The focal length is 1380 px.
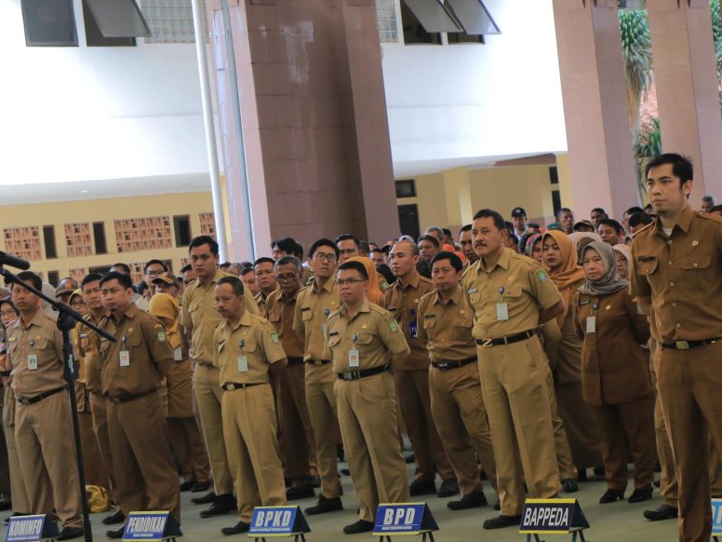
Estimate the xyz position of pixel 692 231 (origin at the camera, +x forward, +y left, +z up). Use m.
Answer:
(5.86, -1.39, 0.17)

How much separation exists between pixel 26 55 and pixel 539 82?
11.0 m

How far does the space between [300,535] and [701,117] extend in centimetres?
1364

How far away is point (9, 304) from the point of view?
10.6 meters

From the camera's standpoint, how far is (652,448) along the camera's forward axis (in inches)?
339

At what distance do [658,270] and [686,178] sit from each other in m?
0.41

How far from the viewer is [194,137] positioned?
71.7ft

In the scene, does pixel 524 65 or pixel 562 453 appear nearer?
pixel 562 453

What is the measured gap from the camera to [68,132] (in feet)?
67.3

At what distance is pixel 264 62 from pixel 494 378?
8680mm

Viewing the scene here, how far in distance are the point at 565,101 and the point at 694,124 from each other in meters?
2.07

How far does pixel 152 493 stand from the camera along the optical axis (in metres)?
9.12

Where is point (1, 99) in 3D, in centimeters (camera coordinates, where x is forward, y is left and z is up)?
(1974, 520, 248)

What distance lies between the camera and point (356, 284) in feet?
27.7

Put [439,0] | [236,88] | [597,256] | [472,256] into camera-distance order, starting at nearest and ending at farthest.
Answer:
[597,256] → [472,256] → [236,88] → [439,0]

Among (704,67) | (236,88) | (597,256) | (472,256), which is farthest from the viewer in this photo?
(704,67)

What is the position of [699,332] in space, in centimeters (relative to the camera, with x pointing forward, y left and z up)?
(580, -140, -26)

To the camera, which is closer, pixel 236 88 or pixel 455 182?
pixel 236 88

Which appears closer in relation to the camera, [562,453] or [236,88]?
[562,453]

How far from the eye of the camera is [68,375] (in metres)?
5.58

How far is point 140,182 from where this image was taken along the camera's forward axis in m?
22.1

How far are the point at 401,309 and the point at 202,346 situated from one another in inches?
57.9

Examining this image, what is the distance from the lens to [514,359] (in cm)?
789
